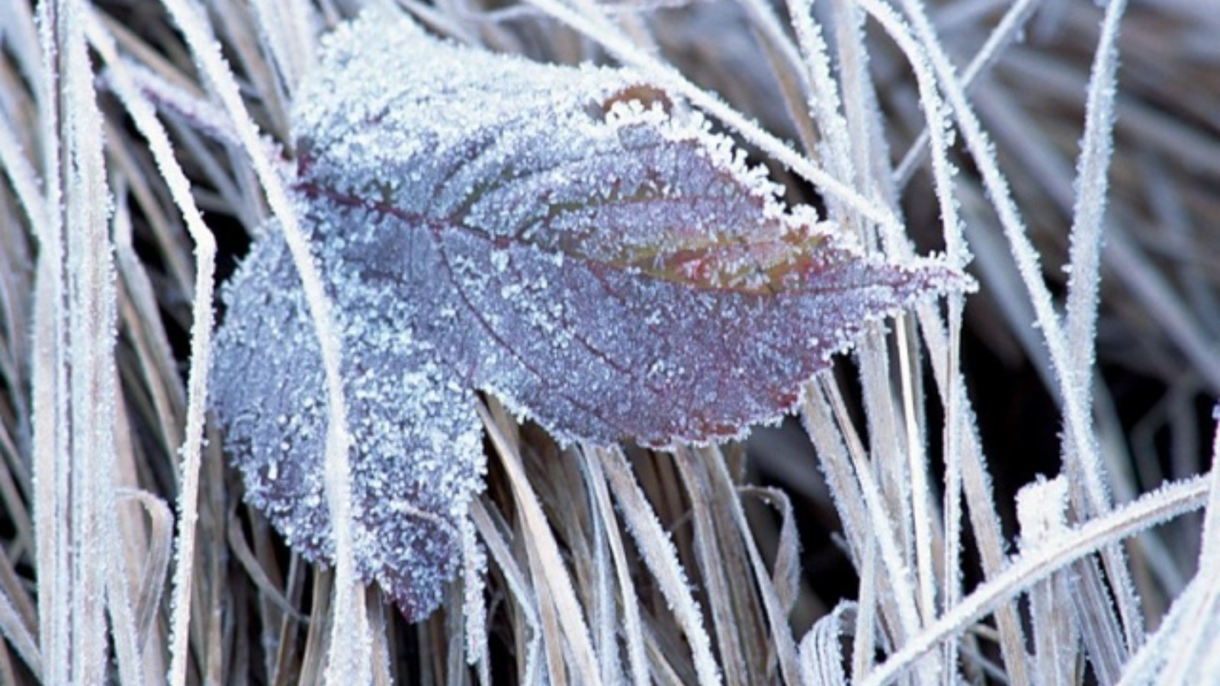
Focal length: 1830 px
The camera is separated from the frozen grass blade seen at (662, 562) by 178 mm.
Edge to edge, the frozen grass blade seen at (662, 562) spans 3 mm.
